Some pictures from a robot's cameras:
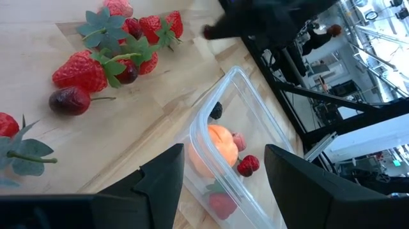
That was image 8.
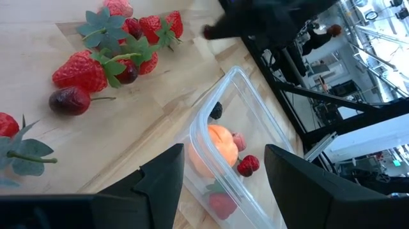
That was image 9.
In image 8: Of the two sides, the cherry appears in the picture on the left.
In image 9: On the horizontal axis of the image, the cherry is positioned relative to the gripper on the left.
